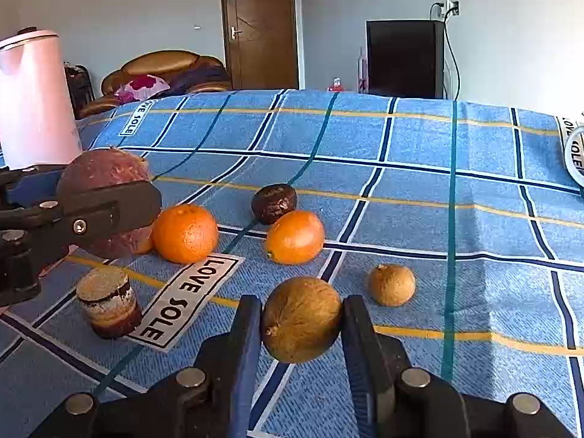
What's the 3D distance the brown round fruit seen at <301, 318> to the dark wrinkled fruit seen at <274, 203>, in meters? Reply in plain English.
Measured point to point, the brown round fruit seen at <301, 318> and the dark wrinkled fruit seen at <274, 203> are 0.188 m apart.
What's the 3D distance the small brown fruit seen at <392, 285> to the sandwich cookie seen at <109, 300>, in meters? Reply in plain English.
Measured point to point, the small brown fruit seen at <392, 285> and the sandwich cookie seen at <109, 300> are 0.154 m apart.
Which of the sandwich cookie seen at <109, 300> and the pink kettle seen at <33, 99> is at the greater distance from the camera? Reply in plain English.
Of the pair the sandwich cookie seen at <109, 300> and the pink kettle seen at <33, 99>, the one farther out is the pink kettle.
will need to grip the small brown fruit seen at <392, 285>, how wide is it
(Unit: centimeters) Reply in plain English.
To fit around the small brown fruit seen at <392, 285>, the fingers should spread 2.8 cm.
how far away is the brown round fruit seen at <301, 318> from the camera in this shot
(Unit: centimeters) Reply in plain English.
The brown round fruit seen at <301, 318> appears at a camera distance of 10.8 cm.
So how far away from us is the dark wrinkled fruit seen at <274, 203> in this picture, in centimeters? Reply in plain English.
In this image, the depth of the dark wrinkled fruit seen at <274, 203> is roughly 29.1 cm.
